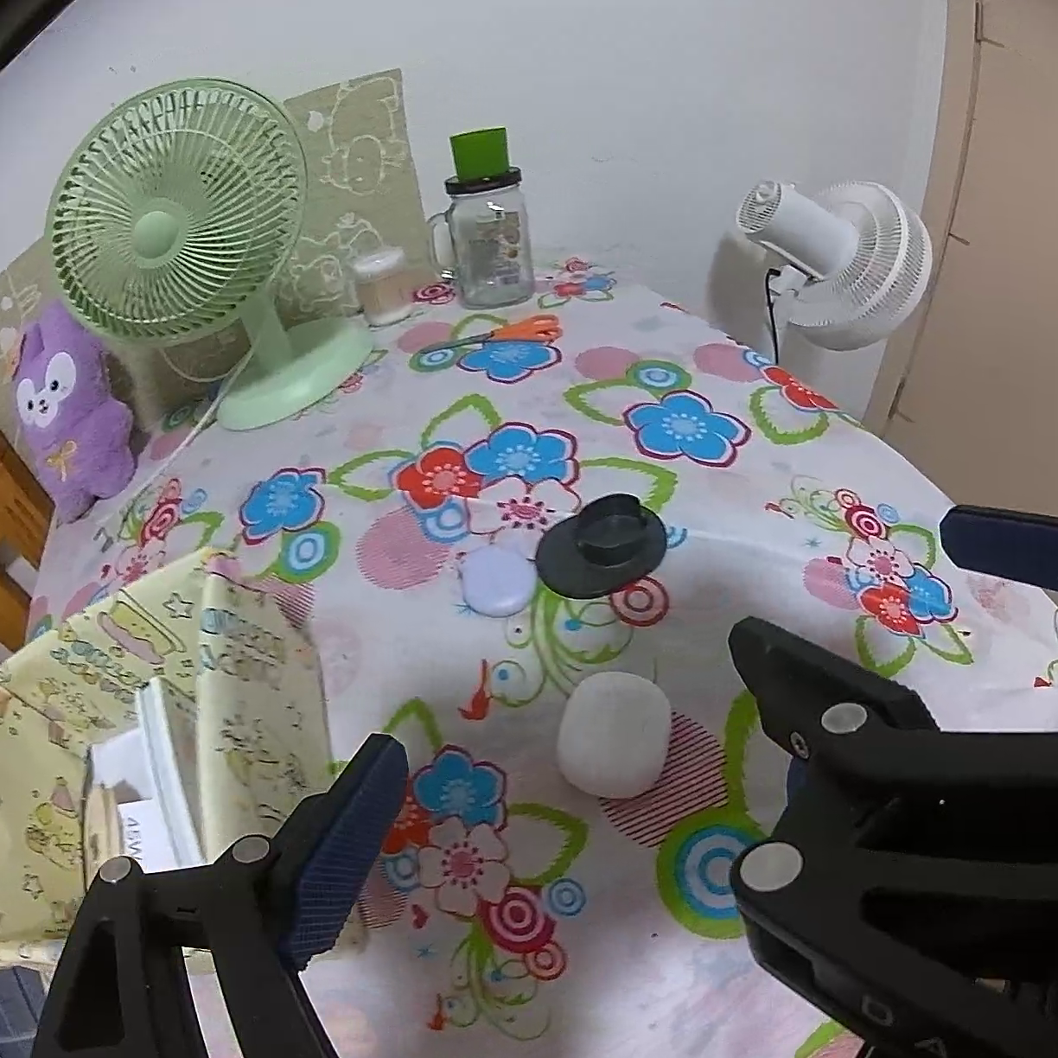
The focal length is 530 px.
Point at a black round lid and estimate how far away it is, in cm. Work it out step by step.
Position in the image: (602, 547)
Opposite edges: (580, 510), (620, 589)
Size in pixels = sqrt((620 - 580)^2 + (589 - 510)^2) = 89 px
True size ≈ 4.7 cm
Distance from the camera = focal length * true size / size in pixels = 530 * 4.7 / 89 = 28.0 cm
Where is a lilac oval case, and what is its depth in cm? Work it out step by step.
Position in the image: (493, 582)
Opposite edges: (461, 580), (536, 580)
Size in pixels = 536 - 461 = 75 px
True size ≈ 3.9 cm
Distance from the camera = focal length * true size / size in pixels = 530 * 3.9 / 75 = 27.6 cm
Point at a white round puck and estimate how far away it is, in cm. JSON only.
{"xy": [612, 746], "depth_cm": 20.7}
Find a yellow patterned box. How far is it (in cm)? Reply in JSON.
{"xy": [243, 685], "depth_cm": 15.9}
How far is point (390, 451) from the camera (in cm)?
34.5
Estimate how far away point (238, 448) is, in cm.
37.2
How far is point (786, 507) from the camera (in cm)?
29.4
